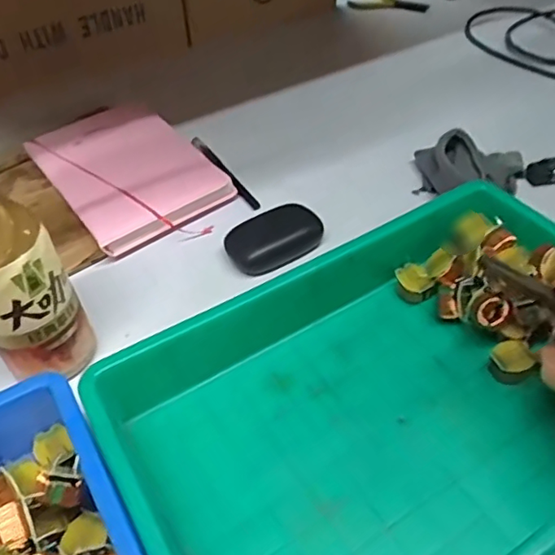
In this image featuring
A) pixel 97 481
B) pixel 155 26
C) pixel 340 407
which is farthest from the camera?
pixel 155 26

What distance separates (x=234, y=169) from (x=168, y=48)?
10.15 inches

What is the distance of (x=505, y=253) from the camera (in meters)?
0.463

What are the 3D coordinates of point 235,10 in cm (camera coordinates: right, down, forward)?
(-6.3, -39.9, 85.1)

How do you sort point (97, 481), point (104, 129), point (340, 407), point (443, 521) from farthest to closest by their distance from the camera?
point (104, 129), point (340, 407), point (443, 521), point (97, 481)

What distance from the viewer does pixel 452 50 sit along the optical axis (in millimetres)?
1015

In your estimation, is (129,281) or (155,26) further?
(155,26)

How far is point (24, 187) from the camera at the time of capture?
0.627m

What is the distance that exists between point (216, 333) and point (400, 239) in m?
0.174

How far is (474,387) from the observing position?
0.419 meters

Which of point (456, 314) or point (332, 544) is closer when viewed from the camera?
point (332, 544)

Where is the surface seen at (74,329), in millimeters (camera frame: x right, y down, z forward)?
(-151, 38, 425)

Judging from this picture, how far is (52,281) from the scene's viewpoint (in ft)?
1.284

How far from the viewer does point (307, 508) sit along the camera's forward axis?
365 mm

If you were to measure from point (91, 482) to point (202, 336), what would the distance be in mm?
124

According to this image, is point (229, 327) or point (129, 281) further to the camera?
point (129, 281)

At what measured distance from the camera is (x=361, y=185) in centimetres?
60.7

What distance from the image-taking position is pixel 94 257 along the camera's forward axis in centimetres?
53.9

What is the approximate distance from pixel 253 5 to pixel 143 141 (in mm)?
351

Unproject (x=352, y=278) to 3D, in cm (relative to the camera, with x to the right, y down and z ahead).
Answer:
(6.0, 0.1, 45.7)

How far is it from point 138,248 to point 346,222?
21.1cm

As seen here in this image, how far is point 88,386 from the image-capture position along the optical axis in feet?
1.207

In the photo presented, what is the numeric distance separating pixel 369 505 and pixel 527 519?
0.314 ft
